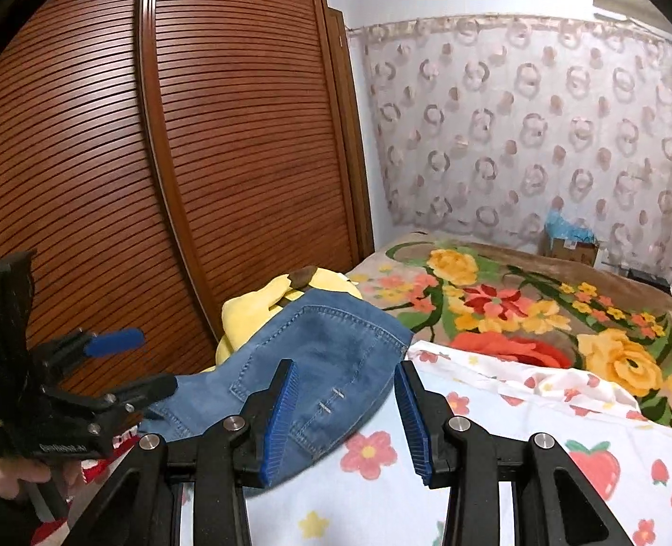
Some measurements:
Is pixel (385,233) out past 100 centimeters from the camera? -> yes
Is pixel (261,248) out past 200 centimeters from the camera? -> no
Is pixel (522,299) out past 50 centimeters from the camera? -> yes
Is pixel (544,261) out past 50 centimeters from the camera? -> yes
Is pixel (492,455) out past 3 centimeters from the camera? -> yes
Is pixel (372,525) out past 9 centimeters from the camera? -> yes
